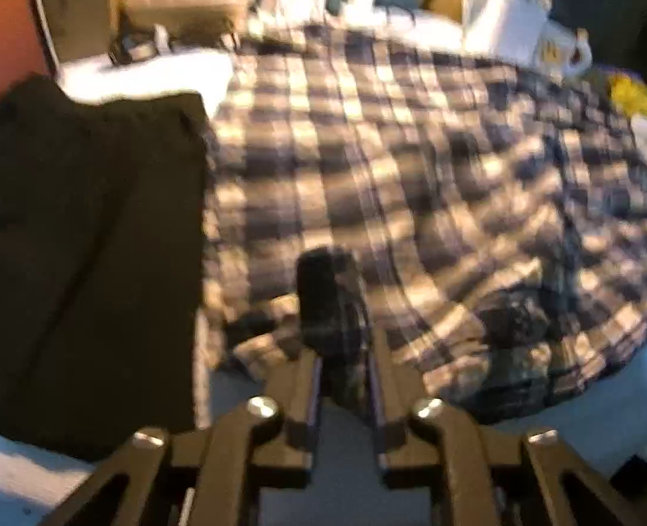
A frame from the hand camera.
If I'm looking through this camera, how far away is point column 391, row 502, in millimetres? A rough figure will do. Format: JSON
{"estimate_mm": 133}
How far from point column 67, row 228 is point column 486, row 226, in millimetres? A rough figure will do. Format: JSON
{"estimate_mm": 258}
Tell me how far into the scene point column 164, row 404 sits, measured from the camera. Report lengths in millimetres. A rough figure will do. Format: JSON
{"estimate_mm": 144}
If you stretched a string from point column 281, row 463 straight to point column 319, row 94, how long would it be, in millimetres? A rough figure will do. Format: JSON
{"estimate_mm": 305}
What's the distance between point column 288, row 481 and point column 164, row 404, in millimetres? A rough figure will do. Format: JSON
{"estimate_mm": 102}
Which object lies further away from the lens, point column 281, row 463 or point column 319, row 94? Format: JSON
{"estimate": "point column 319, row 94"}
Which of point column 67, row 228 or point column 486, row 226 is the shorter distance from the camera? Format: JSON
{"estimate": "point column 67, row 228"}
